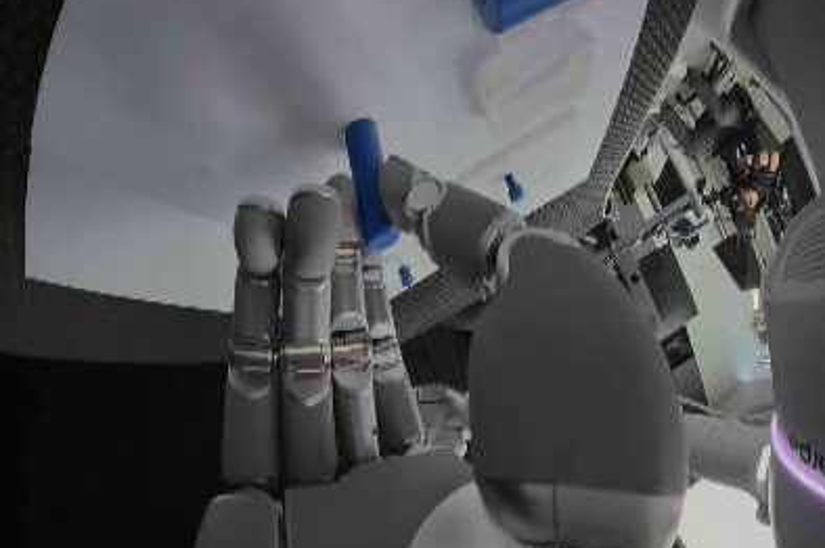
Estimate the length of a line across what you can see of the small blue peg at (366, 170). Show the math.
True span ~ 5.0 cm
Opposite edges: (356, 120), (382, 247)
Span in pixels = sqrt((382 - 356)**2 + (247 - 120)**2) = 130 px
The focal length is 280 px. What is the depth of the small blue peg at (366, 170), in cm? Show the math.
Distance from the camera = focal length * true span / span in pixels = 280 * 5.0 / 130 = 10.8 cm
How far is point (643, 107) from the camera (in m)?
0.238
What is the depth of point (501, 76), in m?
0.143
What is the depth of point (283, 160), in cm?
12.2
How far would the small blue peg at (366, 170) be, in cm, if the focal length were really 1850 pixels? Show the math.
Distance from the camera = focal length * true span / span in pixels = 1850 * 5.0 / 130 = 71.2 cm
